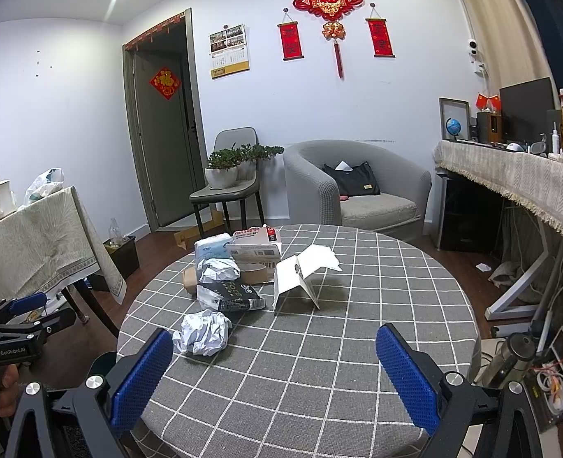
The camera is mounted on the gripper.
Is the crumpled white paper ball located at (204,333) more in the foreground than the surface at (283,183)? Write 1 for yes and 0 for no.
1
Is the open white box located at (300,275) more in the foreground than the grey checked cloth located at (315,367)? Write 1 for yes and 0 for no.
0
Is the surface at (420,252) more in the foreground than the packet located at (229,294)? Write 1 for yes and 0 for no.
0
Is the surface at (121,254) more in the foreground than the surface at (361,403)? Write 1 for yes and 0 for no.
0
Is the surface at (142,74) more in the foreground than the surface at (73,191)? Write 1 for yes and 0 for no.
0
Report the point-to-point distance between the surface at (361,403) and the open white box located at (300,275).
16.1 cm.
